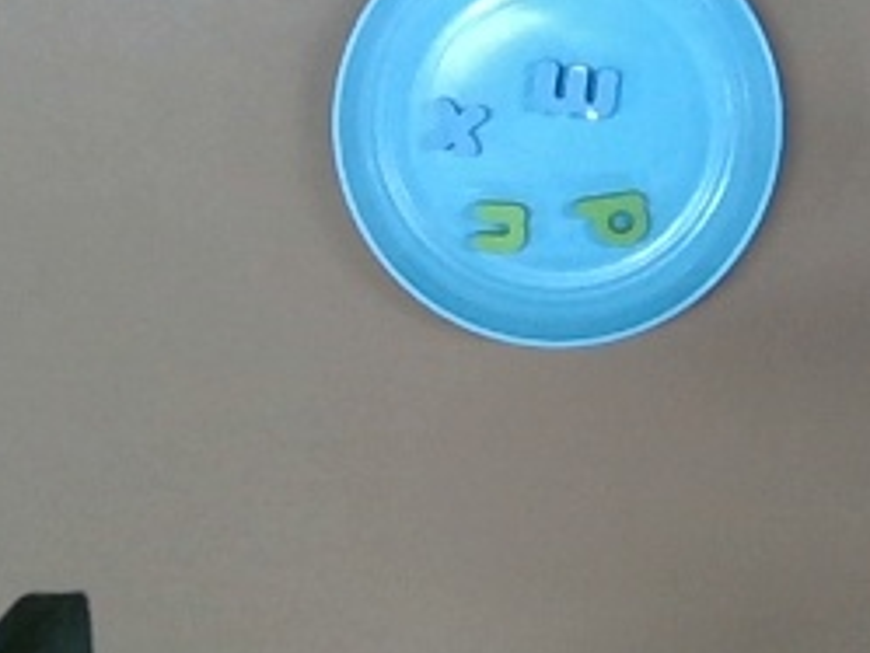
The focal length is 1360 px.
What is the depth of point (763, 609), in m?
0.66
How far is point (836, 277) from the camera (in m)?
0.64
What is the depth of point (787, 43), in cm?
62.2
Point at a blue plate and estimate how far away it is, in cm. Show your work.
Location: (560, 96)
Endpoints: (333, 123), (780, 123)
Apparent size = 780 − 333 = 447 px
Real size ≈ 19.9 cm
Distance = focal length × real size / apparent size = 1360 × 19.9 / 447 = 60.5 cm
